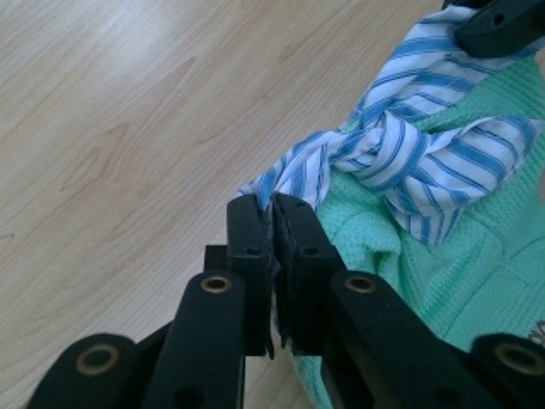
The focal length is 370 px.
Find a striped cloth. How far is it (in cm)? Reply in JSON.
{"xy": [435, 171], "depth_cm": 10.1}
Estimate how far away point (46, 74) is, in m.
0.267
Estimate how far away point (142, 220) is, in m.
0.218
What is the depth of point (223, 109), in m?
0.248
